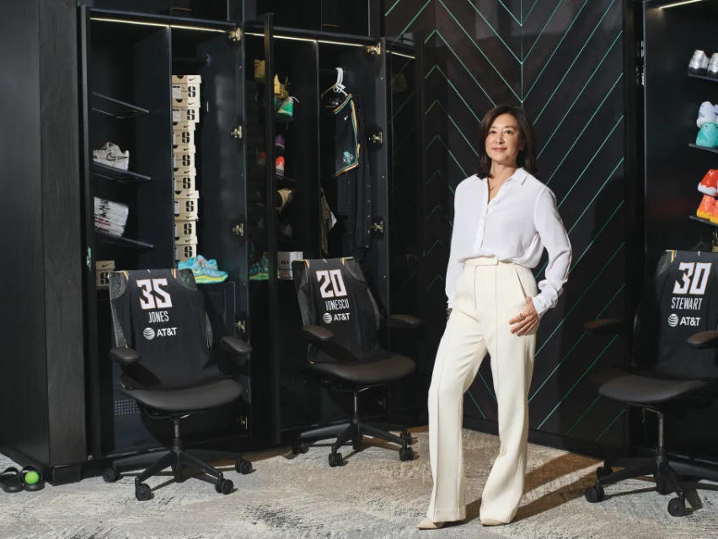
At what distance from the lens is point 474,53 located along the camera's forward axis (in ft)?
18.2

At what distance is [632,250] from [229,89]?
2.24 m

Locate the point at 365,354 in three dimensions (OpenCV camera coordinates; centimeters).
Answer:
(3, 47, 520)

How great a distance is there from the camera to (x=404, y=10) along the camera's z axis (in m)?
5.63

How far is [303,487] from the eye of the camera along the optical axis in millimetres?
4494

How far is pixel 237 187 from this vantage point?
498 cm

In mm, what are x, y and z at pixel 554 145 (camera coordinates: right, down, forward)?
(1064, -676, 5196)

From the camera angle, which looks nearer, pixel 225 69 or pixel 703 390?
pixel 703 390

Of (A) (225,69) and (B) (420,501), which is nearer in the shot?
(B) (420,501)

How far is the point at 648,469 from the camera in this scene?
427 cm

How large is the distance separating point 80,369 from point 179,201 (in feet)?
3.60

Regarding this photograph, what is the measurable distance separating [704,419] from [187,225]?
9.35 feet

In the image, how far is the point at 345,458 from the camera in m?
5.03

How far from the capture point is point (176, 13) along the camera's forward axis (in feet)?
15.8

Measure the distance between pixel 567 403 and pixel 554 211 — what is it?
1716mm

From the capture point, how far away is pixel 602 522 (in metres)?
3.91

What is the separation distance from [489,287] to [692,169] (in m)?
1.77

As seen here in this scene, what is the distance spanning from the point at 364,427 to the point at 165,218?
1.54 m

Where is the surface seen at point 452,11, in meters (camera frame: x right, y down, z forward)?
(0.56, -1.53, 5.66)

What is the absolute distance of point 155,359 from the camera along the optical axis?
4672 millimetres

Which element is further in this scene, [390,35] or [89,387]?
[390,35]
